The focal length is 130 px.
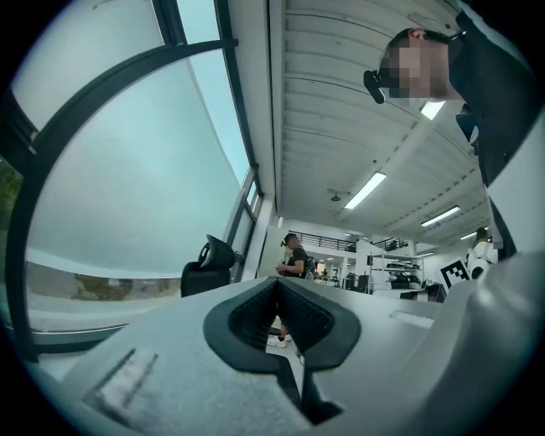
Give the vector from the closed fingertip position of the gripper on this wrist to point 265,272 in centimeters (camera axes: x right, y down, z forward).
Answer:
(-17.6, 103.1, 213.1)

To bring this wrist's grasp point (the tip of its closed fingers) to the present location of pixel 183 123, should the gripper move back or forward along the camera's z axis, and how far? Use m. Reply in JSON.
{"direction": "forward", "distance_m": 0.511}

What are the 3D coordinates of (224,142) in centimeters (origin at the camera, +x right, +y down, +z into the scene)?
(-50.9, -72.9, 116.7)

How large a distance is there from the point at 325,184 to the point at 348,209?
1.039 metres

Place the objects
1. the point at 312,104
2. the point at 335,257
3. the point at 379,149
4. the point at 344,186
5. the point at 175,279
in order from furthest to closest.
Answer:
the point at 335,257 → the point at 344,186 → the point at 379,149 → the point at 312,104 → the point at 175,279

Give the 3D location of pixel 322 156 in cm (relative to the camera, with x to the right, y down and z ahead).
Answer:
(78.1, -94.6, 193.1)

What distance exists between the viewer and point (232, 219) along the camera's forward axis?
163.2 cm

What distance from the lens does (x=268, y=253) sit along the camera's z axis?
2.391 metres

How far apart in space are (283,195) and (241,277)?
7.064 feet

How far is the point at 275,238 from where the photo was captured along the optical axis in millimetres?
2511

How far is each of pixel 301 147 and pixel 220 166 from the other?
4.292ft

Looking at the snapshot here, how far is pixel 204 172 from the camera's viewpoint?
97.9cm

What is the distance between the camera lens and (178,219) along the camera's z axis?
0.788 metres

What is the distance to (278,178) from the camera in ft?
8.007

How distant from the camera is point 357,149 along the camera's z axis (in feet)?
5.325

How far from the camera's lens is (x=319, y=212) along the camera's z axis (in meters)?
3.721

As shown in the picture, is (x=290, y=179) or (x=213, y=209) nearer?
(x=213, y=209)

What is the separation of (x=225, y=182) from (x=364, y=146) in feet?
6.484

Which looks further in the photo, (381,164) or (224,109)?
(381,164)

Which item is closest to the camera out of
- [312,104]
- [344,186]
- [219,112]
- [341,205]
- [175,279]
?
[175,279]

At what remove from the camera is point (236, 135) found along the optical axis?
4.466 feet

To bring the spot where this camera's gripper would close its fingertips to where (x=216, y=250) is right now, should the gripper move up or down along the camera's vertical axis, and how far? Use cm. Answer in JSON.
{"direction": "down", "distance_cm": 13.4}

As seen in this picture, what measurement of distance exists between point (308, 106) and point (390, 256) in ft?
13.608

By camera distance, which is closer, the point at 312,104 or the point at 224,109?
the point at 224,109

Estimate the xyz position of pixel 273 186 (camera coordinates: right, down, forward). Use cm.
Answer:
(-1.3, -56.7, 256.0)

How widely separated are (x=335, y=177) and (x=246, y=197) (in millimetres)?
1709

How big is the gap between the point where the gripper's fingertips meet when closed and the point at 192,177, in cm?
102.4
